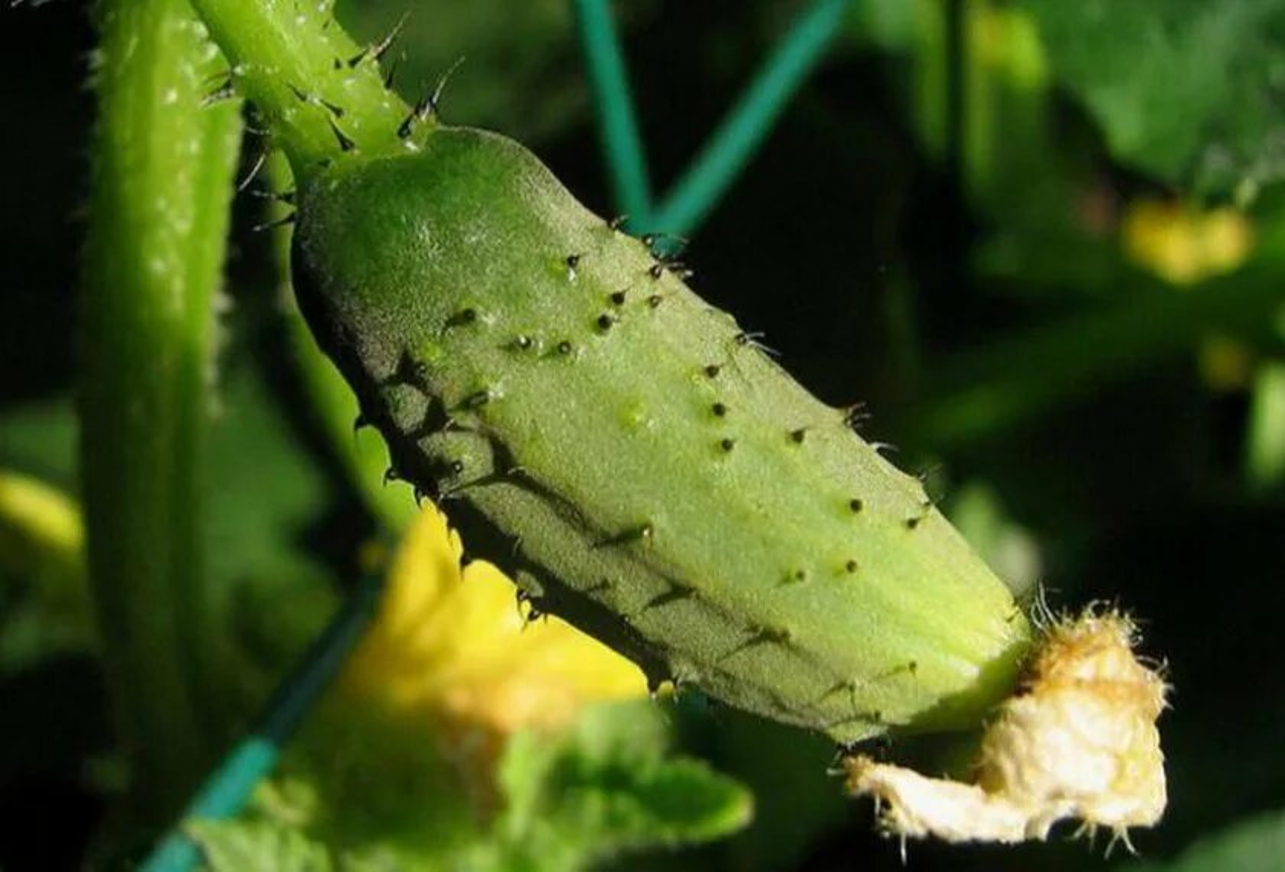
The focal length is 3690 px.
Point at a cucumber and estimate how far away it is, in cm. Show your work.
Location: (641, 450)
Opposite edges: (305, 181), (978, 719)
Size in the image = √((978 - 305)² + (719 - 181)²) = 862 px
Actual size ≈ 6.1 cm
Depth = focal length × actual size / size in the image = 3690 × 6.1 / 862 = 26.1 cm
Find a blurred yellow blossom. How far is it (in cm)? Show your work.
Location: (476, 647)
Opposite edges: (381, 608), (644, 693)
Size in the image = √((644 - 381)² + (693 - 608)²) = 276 px
Actual size ≈ 2.8 cm
Depth = focal length × actual size / size in the image = 3690 × 2.8 / 276 = 37.4 cm
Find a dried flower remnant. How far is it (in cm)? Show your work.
Location: (1047, 748)
Opposite edges: (894, 834), (1163, 684)
Size in the image = √((1163 - 894)² + (834 - 684)²) = 308 px
Actual size ≈ 2.2 cm
Depth = focal length × actual size / size in the image = 3690 × 2.2 / 308 = 26.4 cm
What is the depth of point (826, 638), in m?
0.262
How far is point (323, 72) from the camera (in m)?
0.269
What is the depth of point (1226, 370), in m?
0.491
